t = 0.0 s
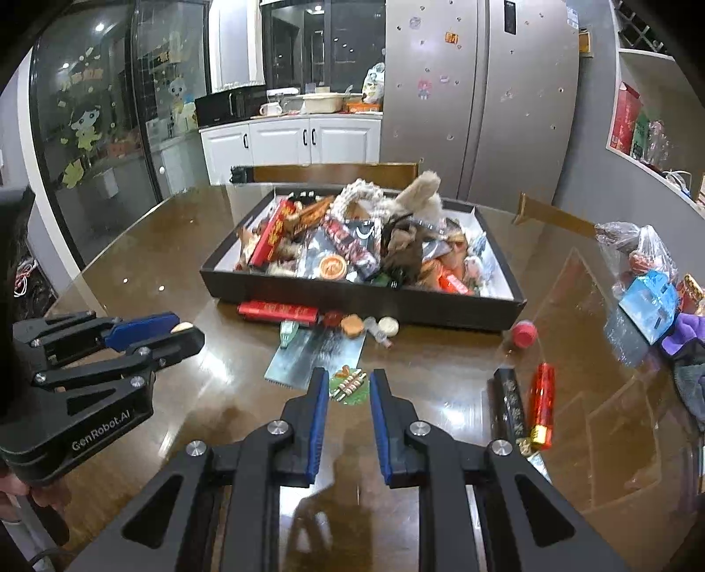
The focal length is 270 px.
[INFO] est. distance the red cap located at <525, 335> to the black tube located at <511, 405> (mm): 74
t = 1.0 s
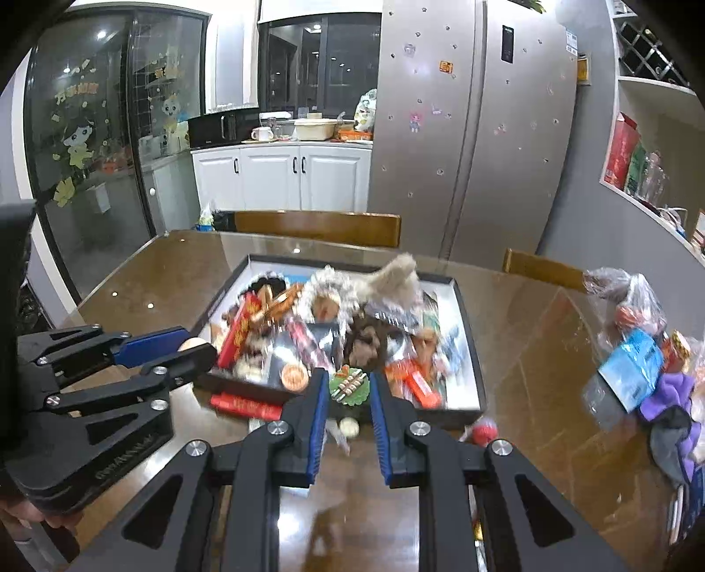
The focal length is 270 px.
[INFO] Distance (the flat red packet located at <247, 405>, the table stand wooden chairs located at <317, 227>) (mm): 453
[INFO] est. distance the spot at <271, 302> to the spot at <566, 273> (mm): 675
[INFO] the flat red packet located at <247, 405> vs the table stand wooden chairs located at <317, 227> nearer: flat red packet
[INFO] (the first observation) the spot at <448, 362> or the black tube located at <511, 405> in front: black tube located at <511, 405>
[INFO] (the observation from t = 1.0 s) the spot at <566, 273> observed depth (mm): 511
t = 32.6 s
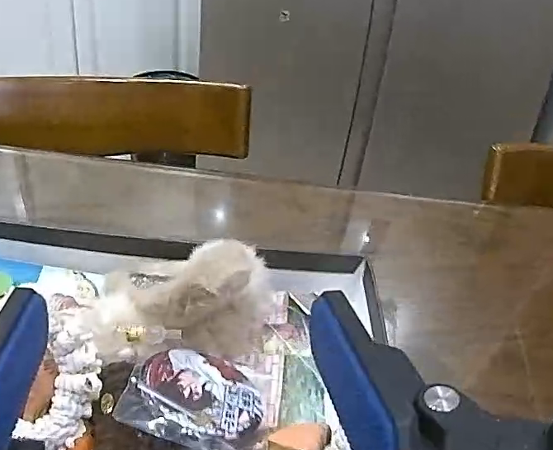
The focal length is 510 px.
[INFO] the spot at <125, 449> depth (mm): 172
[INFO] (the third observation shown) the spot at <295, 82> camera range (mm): 1175
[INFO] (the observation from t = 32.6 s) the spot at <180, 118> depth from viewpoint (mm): 481
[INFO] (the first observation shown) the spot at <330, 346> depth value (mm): 232
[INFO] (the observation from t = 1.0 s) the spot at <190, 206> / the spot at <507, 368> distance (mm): 2423
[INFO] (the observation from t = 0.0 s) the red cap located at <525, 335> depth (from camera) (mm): 210
